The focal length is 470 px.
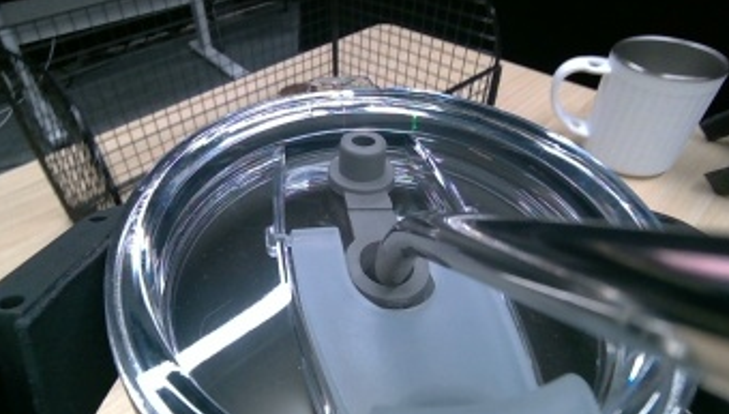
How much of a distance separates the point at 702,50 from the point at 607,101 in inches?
3.49

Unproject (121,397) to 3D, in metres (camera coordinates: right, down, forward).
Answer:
(-0.147, 0.115, 0.272)

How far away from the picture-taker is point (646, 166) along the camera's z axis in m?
0.431

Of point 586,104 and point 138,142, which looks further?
point 586,104

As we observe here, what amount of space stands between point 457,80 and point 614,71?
0.716ft

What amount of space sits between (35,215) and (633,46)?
0.553m

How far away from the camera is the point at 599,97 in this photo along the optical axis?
428 mm

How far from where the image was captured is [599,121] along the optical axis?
43.1 cm

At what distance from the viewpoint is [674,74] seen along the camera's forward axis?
435 millimetres

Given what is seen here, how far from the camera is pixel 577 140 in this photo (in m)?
0.479

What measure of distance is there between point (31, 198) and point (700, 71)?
1.982 feet

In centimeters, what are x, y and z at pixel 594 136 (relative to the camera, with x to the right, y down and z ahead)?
(21.1, -6.5, 44.1)

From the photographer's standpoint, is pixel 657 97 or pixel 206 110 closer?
pixel 657 97

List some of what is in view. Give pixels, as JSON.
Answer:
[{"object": "basket", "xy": [232, 80]}, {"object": "metal straw", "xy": [610, 271]}]

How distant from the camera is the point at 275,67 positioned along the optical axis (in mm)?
616

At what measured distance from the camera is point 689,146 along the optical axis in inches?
19.29

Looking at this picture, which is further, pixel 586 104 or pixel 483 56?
pixel 483 56

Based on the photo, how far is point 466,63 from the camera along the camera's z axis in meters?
0.631
